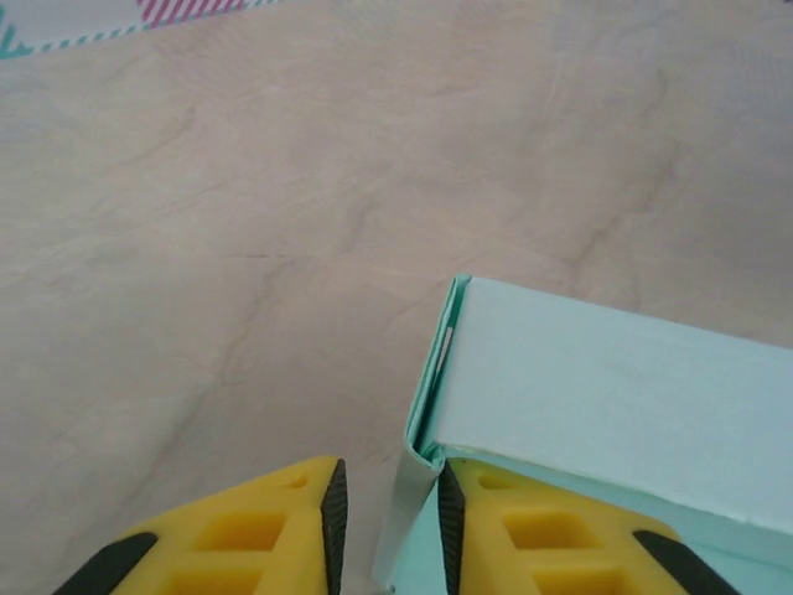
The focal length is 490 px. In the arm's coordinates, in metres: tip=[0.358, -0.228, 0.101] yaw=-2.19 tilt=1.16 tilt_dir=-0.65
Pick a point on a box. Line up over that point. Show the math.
Box: pixel (607, 386)
Going straight down, the gripper lands at: (393, 483)
Error right in the image ≈ 0.035 m
Error up in the image ≈ 0.009 m
Image right, in the arm's axes = (cos(yaw), sin(yaw)) = (cos(-2.19), sin(-2.19)) = (-0.580, -0.814)
Image up, in the arm's axes = (-sin(yaw), cos(yaw)) = (0.814, -0.580)
Move = error right × image right + error up × image up = 0.035 × (-0.580, -0.814) + 0.009 × (0.814, -0.580) = (-0.013, -0.034) m
New position = tip + move = (0.358, -0.228) + (-0.013, -0.034) = (0.345, -0.262) m
Length of the move = √((-0.013)² + (-0.034)²) = 0.036 m
Lined up already (within 0.02 m)? 0.036 ≥ 0.02, so no
